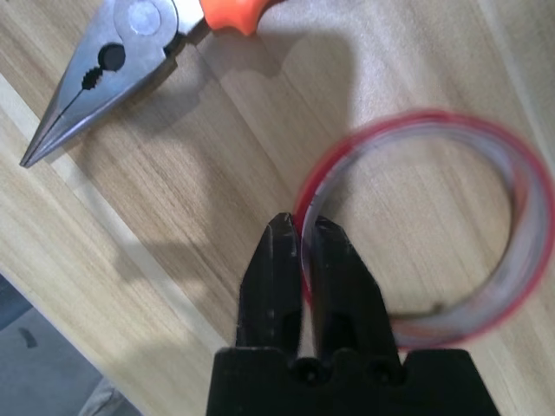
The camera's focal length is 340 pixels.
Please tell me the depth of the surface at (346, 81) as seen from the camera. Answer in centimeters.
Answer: ~10.9 cm
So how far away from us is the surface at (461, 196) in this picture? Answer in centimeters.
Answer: ~11.9 cm
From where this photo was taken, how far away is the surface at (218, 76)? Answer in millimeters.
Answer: ~109 mm
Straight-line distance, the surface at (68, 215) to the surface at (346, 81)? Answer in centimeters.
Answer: ~10.7 cm
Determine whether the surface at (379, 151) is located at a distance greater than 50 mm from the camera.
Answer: Yep
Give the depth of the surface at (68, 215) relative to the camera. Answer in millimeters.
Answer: ~122 mm
